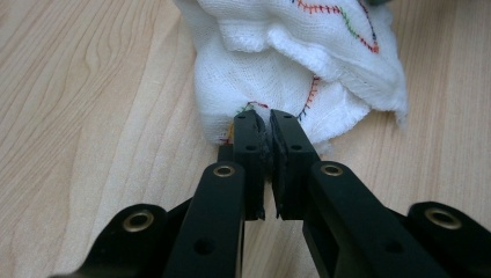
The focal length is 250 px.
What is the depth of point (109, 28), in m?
0.16
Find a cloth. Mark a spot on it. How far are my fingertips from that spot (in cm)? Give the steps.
Where the fingertips would meet: at (268, 153), depth ~ 11.2 cm
Cloth: at (297, 56), depth ~ 8.9 cm
Forward = object depth - fingertip depth = 8.9 - 11.2 = -2.3 cm
Right of the fingertips ~ 0.8 cm
Down from the fingertips ~ -3.6 cm
Total distance = sqrt(forward**2 + right**2 + down**2) = sqrt((-2.3)**2 + 0.8**2 + (-3.6)**2) = 4.3 cm
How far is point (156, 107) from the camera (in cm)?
13.5
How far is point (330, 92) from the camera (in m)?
0.10
